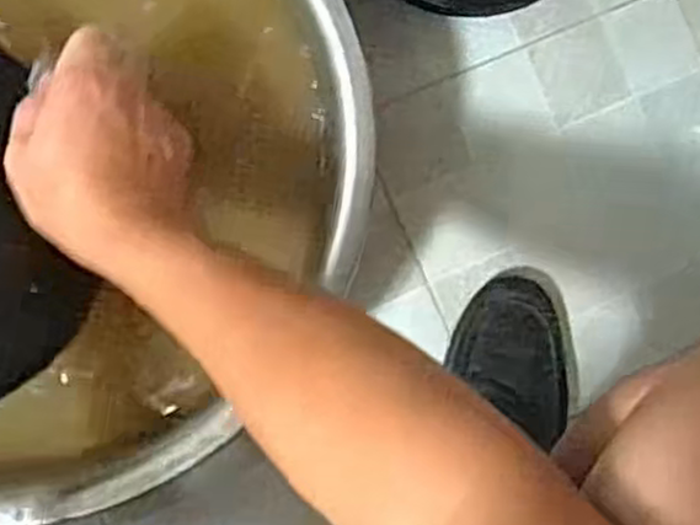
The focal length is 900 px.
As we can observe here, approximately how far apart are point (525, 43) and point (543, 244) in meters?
0.169

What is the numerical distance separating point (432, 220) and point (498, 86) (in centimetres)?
12.5

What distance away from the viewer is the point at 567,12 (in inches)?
29.27

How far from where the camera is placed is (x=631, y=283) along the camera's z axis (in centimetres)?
72.5

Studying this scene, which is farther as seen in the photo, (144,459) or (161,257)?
(144,459)

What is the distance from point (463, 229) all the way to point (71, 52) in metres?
0.350

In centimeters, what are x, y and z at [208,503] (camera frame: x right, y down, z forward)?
(-10.7, 18.6, 72.5)

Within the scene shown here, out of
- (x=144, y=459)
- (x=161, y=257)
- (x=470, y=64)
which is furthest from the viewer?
(x=470, y=64)

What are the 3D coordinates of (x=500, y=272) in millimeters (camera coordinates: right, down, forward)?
(124, 8, 732)

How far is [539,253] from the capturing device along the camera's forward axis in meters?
0.735

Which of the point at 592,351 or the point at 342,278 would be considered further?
the point at 592,351

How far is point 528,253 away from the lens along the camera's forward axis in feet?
2.416

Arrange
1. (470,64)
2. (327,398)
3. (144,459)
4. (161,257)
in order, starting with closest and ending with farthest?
(327,398), (161,257), (144,459), (470,64)

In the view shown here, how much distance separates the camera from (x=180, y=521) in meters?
0.726

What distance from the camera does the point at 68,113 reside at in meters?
0.484

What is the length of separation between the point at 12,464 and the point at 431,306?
1.055ft

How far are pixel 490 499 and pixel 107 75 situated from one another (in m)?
0.309

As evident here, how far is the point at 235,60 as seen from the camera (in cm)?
62.6

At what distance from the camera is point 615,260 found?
727 mm

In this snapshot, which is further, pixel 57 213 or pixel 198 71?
pixel 198 71

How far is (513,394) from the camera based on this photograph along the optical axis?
70.9 cm

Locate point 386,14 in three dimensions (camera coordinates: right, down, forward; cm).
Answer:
(3.0, -19.9, 71.1)

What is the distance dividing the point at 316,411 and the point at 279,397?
21 mm
